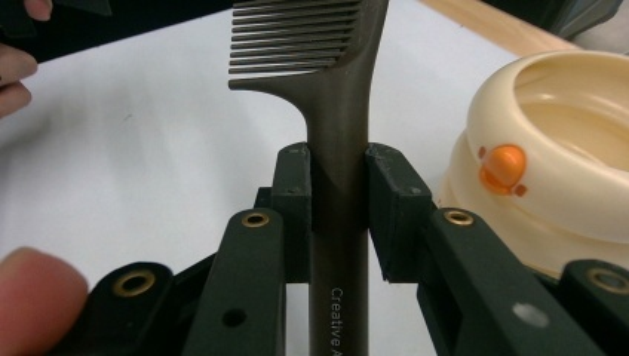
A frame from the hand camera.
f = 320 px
Give me the range from the camera to point (209,76). I need it in cm. Number only.
=> 33.1
What is the distance between the camera and point (362,333), in cm? Number only.
=> 9.8
Estimate the real-world distance between point (209,76) and point (565,134). I need it in cm. Number only.
=> 30.1
Report the depth value at point (217,229). I need it in cm. Number only.
=> 22.0
How far is it from point (536,100) over to point (287,227), in cm? Number only.
=> 16.9
what depth is point (79,255) at
I need it in cm. Number only.
=> 21.2
